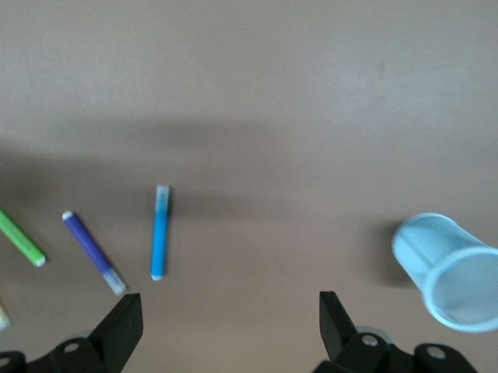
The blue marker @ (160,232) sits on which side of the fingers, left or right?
left
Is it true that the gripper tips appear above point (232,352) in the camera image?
yes
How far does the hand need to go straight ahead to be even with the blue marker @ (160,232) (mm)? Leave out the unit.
231
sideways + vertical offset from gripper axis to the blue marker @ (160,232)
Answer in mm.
left 106, down 26
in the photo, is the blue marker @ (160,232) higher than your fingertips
yes
